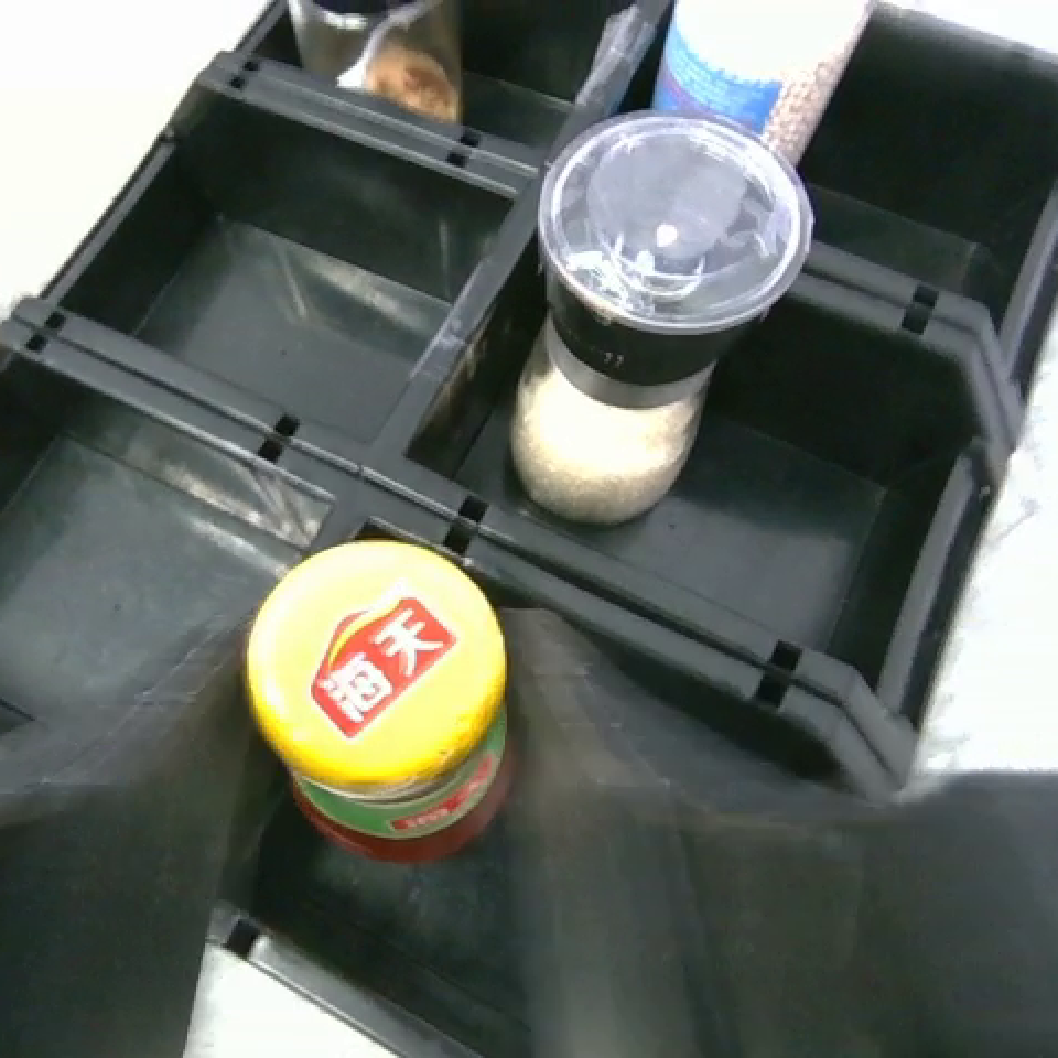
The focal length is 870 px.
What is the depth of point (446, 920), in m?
0.28
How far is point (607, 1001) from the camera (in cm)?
7.3
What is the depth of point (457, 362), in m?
0.26
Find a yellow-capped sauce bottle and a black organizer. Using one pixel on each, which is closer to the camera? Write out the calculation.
Yellow-capped sauce bottle: pixel (378, 651), depth ≈ 10.8 cm
Black organizer: pixel (263, 369), depth ≈ 35.8 cm
Compare the depths: 10.8 < 35.8
Answer: yellow-capped sauce bottle
